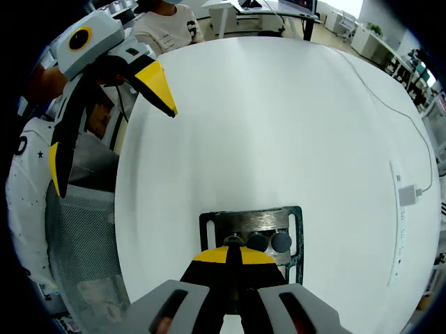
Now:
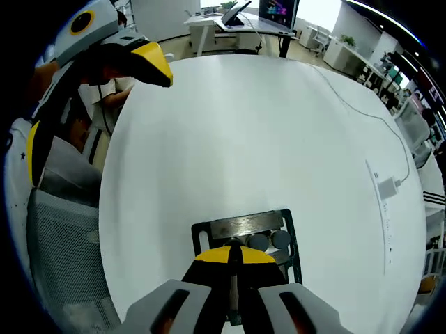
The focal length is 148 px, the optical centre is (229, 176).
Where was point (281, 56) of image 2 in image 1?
[305, 39]
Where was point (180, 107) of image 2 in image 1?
[197, 94]
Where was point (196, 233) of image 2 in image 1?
[204, 222]
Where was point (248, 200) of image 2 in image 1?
[258, 194]
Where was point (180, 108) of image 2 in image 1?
[196, 95]
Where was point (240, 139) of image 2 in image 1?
[256, 129]
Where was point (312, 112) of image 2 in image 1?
[336, 103]
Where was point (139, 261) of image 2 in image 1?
[150, 244]
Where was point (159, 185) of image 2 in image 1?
[173, 174]
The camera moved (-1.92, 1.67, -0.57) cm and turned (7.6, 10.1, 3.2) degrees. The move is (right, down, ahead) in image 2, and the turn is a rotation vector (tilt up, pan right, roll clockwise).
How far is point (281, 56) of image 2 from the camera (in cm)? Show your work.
In image 1: (305, 39)
Lens distortion: too large to triangulate
Estimated depth ~ 49.9 cm
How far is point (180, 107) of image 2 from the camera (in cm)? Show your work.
In image 1: (197, 94)
Lens distortion: too large to triangulate
Estimated depth ~ 26.8 cm
